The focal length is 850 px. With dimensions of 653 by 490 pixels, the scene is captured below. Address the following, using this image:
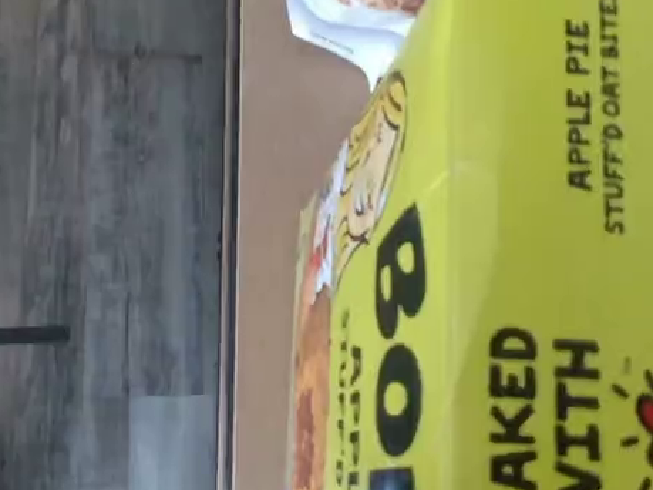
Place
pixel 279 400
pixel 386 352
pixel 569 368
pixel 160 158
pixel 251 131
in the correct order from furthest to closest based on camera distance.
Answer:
1. pixel 160 158
2. pixel 251 131
3. pixel 279 400
4. pixel 386 352
5. pixel 569 368

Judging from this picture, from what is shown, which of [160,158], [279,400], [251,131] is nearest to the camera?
[279,400]

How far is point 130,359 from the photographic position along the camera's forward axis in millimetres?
978

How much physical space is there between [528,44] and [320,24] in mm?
156

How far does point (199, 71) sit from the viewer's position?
3.567 ft

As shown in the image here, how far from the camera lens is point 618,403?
0.407 ft

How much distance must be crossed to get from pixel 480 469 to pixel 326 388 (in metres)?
0.079

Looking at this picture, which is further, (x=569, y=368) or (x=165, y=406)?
(x=165, y=406)

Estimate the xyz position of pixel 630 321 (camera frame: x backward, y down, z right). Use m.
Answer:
(-0.128, 0.011, 0.045)

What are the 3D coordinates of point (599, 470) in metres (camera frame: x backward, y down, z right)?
(-0.121, 0.032, 0.038)

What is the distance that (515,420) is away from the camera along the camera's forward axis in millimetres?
122

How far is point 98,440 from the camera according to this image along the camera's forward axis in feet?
3.112

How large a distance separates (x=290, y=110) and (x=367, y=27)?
4.0 centimetres

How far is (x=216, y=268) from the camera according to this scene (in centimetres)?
102.4

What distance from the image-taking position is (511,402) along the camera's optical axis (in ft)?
0.403

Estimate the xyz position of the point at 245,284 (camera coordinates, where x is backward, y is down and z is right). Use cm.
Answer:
(-27.8, 1.3, -2.6)

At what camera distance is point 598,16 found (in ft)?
0.462

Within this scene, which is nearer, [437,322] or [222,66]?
[437,322]

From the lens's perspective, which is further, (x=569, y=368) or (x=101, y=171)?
(x=101, y=171)

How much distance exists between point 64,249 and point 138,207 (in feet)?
0.328

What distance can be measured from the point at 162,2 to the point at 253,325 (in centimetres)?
91.5

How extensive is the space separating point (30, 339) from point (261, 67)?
0.759m

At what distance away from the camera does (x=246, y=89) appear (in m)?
0.296
